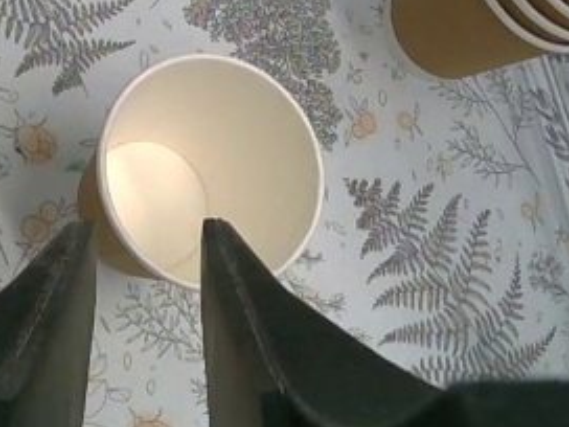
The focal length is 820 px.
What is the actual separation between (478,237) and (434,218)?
29 millimetres

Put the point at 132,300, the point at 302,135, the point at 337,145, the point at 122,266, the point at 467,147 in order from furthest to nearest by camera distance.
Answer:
the point at 467,147 → the point at 337,145 → the point at 132,300 → the point at 122,266 → the point at 302,135

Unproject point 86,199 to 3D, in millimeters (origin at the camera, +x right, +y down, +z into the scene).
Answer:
(-81, -5, 333)

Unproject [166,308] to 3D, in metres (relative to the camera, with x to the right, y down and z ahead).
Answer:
(-0.054, 0.043, 0.378)

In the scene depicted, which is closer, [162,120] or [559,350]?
[162,120]

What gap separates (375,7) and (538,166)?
0.428 feet

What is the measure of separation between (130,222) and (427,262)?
0.16m

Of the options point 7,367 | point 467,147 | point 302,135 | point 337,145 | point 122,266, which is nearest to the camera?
point 7,367

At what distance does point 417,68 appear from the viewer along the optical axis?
1.524 feet

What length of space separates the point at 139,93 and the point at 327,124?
0.15 metres

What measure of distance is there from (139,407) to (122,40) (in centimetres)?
17.0

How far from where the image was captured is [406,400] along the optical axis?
0.251 feet

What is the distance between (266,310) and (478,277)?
0.37 meters

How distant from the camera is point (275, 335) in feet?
0.31

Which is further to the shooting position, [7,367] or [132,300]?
[132,300]

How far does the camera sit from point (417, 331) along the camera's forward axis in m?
0.44

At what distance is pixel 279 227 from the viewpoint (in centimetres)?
32.9

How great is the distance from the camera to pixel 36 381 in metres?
0.08

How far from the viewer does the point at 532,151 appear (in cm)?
49.2

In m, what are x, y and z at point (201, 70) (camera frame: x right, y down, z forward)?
(-0.032, -0.055, 0.311)

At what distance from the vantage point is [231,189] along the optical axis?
365 millimetres

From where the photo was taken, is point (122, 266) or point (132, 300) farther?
point (132, 300)

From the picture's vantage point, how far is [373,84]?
1.473 feet
